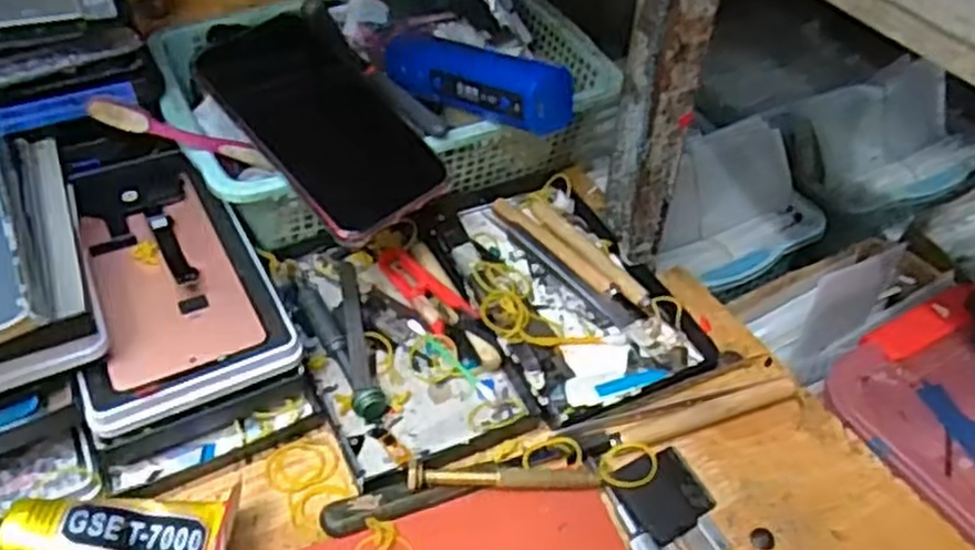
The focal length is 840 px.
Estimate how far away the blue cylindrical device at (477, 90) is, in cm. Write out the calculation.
Edge pixels: (382, 56), (573, 107)
Actual size across the view ≈ 11.6 cm
Apparent size = √((573 - 382)² + (107 - 56)²) = 198 px
Depth = focal length × actual size / apparent size = 840 × 11.6 / 198 = 49.2 cm
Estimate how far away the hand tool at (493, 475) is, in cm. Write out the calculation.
Edge pixels: (407, 476), (599, 476)
Actual size across the view ≈ 9.1 cm
Apparent size = 599 - 407 = 192 px
Depth = focal length × actual size / apparent size = 840 × 9.1 / 192 = 39.8 cm
